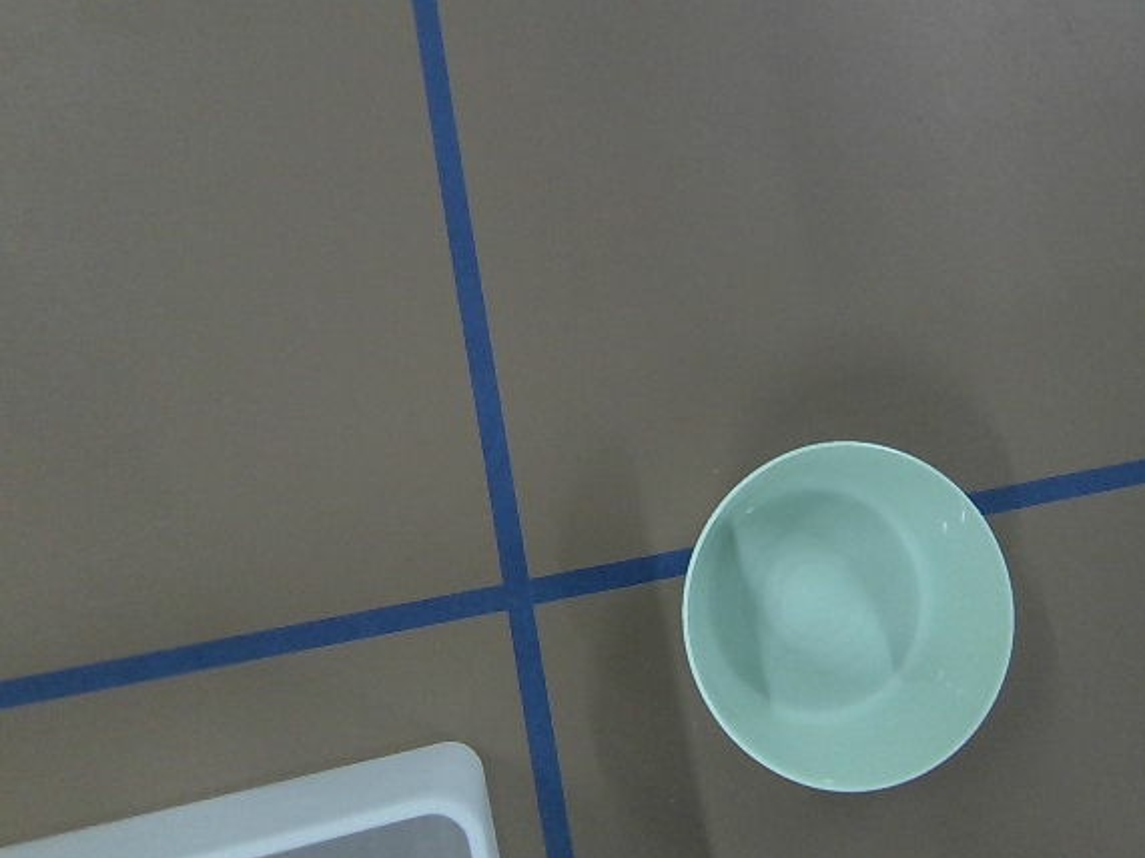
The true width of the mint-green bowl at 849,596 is 11.8 centimetres.
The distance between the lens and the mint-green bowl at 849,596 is 37.4 centimetres.
